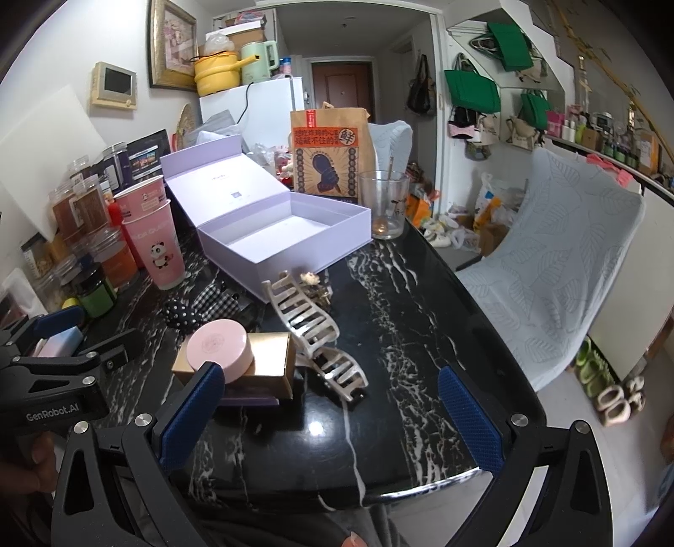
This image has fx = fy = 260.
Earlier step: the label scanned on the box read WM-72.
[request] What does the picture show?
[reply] A two-jawed gripper with blue pads is in front of a cluttered black marble-patterned table in a home.
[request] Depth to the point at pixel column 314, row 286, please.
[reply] 305 millimeters.
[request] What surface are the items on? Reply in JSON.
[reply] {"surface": "black marble-patterned tabletop with white veins"}
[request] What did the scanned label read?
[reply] The scanned label read WM-72.
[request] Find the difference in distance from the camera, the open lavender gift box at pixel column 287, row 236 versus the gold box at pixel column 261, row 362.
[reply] 291 millimeters.
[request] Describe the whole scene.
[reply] A cluttered dark table with white veining holds an open lavender box, a claw hair clip, a pink round container on a gold box, a pink panda cup, jars and a brown paper bag. A chair with a pale grey cover stands to the right, and green bags hang on the wall behind it. Gripper jaws with blue pads reach in from the bottom of the view.
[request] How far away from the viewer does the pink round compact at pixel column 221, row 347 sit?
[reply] 167 millimeters.
